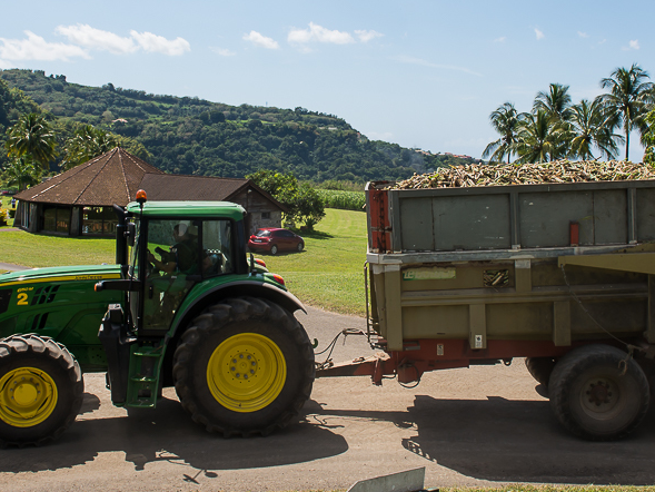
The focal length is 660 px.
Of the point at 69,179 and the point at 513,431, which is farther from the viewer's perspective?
the point at 69,179

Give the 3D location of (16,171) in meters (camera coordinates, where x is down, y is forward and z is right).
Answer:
(-6.68, 58.60, -28.06)

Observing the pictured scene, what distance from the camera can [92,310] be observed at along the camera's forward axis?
8397 millimetres

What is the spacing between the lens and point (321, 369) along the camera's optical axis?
348 inches

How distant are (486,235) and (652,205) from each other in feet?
6.40

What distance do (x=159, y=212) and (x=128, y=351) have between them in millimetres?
1699

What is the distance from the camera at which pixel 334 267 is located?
104 ft

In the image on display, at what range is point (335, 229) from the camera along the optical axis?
54.4m

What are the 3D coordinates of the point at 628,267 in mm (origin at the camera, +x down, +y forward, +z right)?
(238, 7645, 3433)

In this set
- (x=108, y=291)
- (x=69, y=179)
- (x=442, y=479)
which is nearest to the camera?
(x=442, y=479)

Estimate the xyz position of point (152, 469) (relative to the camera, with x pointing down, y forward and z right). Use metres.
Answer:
(2.36, 7.14, -1.86)

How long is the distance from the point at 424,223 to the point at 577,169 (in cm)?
228

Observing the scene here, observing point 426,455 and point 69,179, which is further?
point 69,179

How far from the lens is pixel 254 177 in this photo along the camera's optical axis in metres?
52.8

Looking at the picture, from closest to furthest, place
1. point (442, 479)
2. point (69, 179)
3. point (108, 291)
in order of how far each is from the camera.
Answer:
point (442, 479) → point (108, 291) → point (69, 179)

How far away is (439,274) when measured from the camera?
7.81 metres

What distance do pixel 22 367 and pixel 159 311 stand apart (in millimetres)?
1616

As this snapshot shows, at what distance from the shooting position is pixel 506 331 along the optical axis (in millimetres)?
7999

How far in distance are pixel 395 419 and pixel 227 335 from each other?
8.58 ft

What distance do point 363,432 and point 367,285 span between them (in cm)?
187

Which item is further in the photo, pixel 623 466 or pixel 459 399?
pixel 459 399

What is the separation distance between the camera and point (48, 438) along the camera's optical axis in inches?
298

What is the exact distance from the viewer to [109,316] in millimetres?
8094
